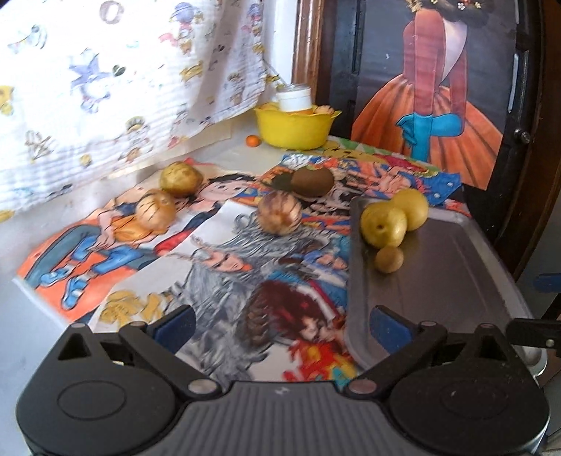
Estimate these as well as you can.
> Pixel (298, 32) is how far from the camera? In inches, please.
25.1 in
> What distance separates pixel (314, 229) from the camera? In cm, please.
33.4 cm
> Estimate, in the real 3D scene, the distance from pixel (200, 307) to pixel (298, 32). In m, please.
0.773 m
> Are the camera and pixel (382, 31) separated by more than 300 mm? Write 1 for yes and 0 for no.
1
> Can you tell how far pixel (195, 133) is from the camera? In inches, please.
17.8 in
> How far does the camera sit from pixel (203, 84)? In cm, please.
45.0 cm
